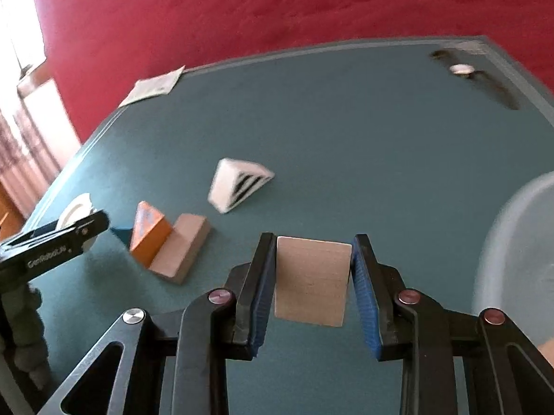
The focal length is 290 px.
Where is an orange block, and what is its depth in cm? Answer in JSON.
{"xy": [152, 227], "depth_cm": 19.8}
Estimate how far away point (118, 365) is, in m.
0.048
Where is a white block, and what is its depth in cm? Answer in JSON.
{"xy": [236, 179], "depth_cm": 23.1}
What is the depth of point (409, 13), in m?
0.470
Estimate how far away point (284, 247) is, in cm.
11.3
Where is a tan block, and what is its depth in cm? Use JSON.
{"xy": [312, 270], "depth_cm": 11.0}
